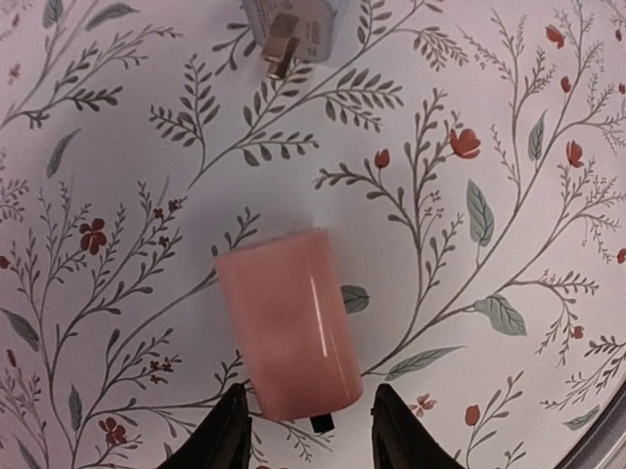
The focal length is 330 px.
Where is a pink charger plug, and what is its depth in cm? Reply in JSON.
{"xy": [279, 282], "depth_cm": 6.8}
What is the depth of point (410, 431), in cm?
6.6
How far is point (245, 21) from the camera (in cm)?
10.7
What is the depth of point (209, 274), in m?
0.110
